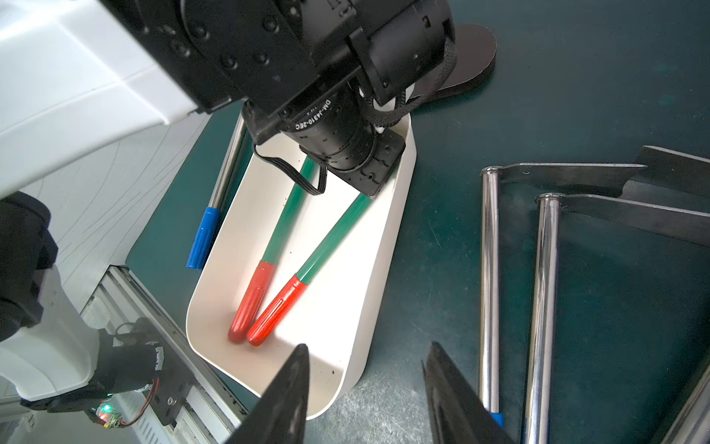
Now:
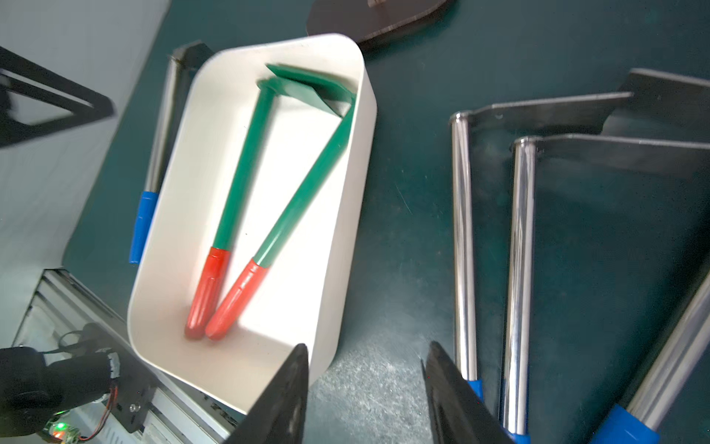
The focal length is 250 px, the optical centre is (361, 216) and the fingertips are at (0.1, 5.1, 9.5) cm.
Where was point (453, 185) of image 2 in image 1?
[482, 229]
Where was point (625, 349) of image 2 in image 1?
[648, 402]
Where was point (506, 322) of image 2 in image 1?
[529, 360]
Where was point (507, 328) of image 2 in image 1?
[530, 366]
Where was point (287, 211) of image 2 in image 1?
[330, 235]
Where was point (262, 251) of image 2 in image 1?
[305, 268]
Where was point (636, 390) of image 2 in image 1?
out of view
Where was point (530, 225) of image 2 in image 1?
[553, 271]
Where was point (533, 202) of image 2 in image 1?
[556, 251]
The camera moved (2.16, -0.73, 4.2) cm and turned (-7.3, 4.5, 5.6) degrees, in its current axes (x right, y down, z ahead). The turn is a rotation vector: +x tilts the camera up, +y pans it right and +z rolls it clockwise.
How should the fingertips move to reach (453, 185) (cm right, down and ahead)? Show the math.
Match in image 1: (482, 229)
Lens distortion: small
Without the rotation = (482, 229) rotated by (7.3, -4.5, -5.6) degrees = (458, 187)
Shift in x = 458 - 453 = 5 px, too small to triangulate
Estimated depth: about 25.6 cm
Right of the camera: about 9.5 cm
Down from the camera: about -3.0 cm
Offset = (right, down, depth) - fingertips = (9.5, -3.0, 25.6) - (0.1, 5.1, 9.5) = (9.4, -8.1, 16.1) cm
Between the fingers? no
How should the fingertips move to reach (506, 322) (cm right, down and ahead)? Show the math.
Match in image 1: (529, 360)
Lens distortion: small, but non-square pixels can throw off triangulation
Estimated depth: about 22.8 cm
Right of the camera: about 13.3 cm
Down from the camera: about 9.0 cm
Offset = (right, down, depth) - fingertips = (13.3, 9.0, 22.8) - (0.1, 5.1, 9.5) = (13.2, 3.9, 13.3) cm
Between the fingers? no
